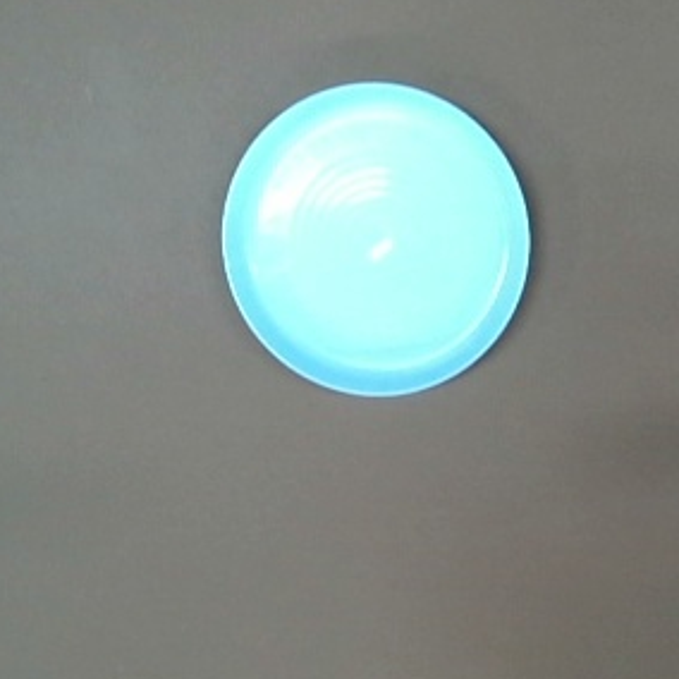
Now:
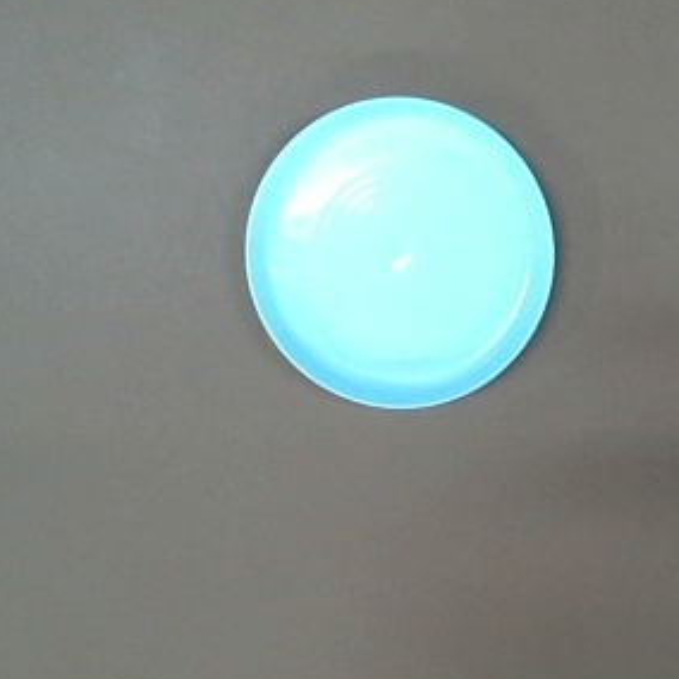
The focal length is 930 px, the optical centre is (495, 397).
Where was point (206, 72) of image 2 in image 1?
[171, 78]
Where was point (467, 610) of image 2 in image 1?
[477, 592]
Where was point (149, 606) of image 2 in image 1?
[166, 607]
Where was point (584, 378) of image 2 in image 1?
[574, 351]
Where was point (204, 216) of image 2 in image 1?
[182, 220]
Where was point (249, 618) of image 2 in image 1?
[264, 613]
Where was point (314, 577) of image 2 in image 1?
[323, 569]
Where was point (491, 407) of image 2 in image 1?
[482, 387]
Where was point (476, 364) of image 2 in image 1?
[463, 345]
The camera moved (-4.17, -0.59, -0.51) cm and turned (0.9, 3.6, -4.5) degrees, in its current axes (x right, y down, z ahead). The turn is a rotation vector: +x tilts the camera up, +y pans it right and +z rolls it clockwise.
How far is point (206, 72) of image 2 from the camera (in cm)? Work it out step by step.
Match in image 1: (171, 78)
Lens distortion: small
Corrected for the turn = (171, 78) rotated by (-0.9, -3.6, 4.5) degrees = (132, 60)
Shift in x = 132 - 206 = -74 px
Pixels from centre = 132 - 495 = -363 px
Depth = (focal length * move right - pixels from centre * move ahead) / shift = (930 * (-4.17) - (-363) * (-0.51)) / (-74) = (-3878.1 - 185.13) / (-74) = -4063.23 / (-74) = 54.9 cm
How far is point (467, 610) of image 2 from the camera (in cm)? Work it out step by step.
Match in image 1: (477, 592)
Lens distortion: small
Corrected for the turn = (477, 592) rotated by (-0.9, -3.6, 4.5) degrees = (402, 604)
Shift in x = 402 - 467 = -65 px
Pixels from centre = 402 - 495 = -93 px
Depth = (focal length * move right - pixels from centre * move ahead) / shift = (930 * (-4.17) - (-93) * (-0.51)) / (-65) = (-3878.1 - 47.43) / (-65) = -3925.53 / (-65) = 60.4 cm
